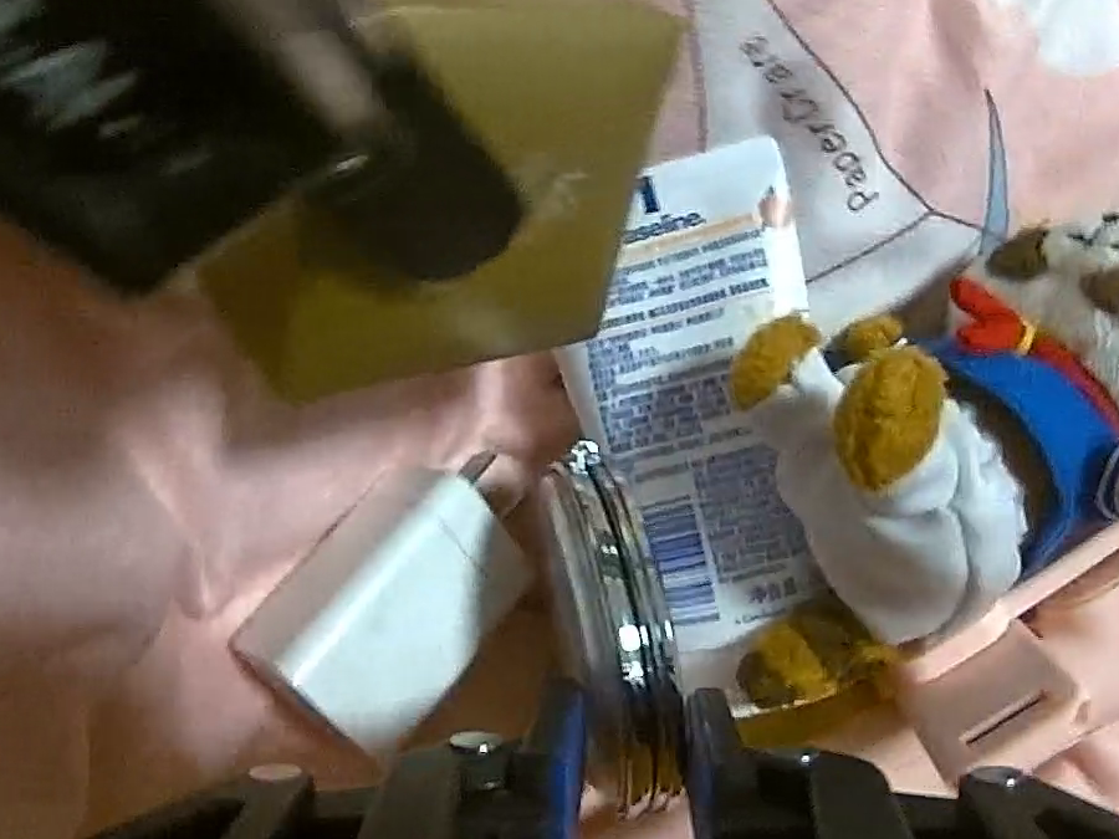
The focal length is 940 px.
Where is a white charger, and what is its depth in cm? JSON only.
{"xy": [396, 617], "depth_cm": 18.1}
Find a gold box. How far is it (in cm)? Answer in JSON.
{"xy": [567, 102], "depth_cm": 12.6}
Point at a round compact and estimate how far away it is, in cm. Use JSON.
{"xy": [613, 610], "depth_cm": 14.2}
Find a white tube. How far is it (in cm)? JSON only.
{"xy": [694, 399], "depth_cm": 19.1}
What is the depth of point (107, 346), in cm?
13.2
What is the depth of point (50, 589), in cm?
12.6
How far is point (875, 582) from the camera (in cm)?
16.3
